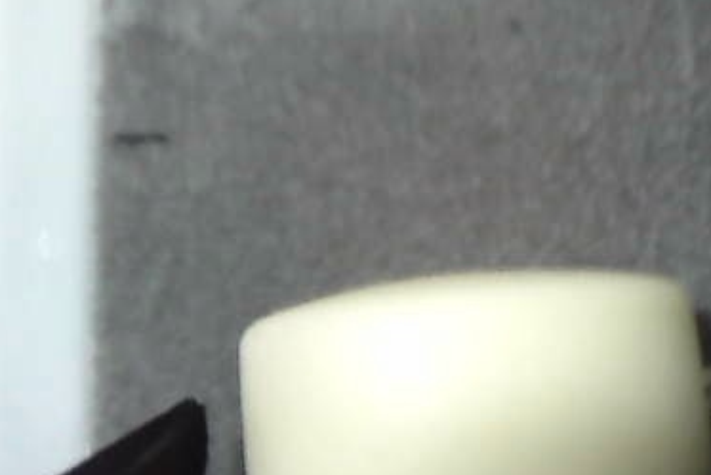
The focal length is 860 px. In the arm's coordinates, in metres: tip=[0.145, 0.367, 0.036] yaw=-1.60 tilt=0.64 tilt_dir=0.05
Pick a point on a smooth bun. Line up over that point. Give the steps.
Smooth bun: pixel (479, 426)
Where the gripper would land: (471, 427)
Gap right in the image ≈ 0.002 m
Gap up in the image ≈ -0.001 m
Image right, in the arm's axes = (cos(yaw), sin(yaw)) = (cos(-1.60), sin(-1.60)) = (-0.029, -1.000)
Image up, in the arm's axes = (-sin(yaw), cos(yaw)) = (1.000, -0.029)
Move = gap right × image right + gap up × image up = 0.002 × (-0.029, -1.000) + (-0.001) × (1.000, -0.029) = (-0.001, -0.002) m
Target = tip + move = (0.145, 0.367) + (-0.001, -0.002) = (0.144, 0.365) m
Distance to move = √((-0.001)² + (-0.002)²) = 0.002 m
Lined up before moving (within 0.02 m)? 0.002 < 0.02, so yes
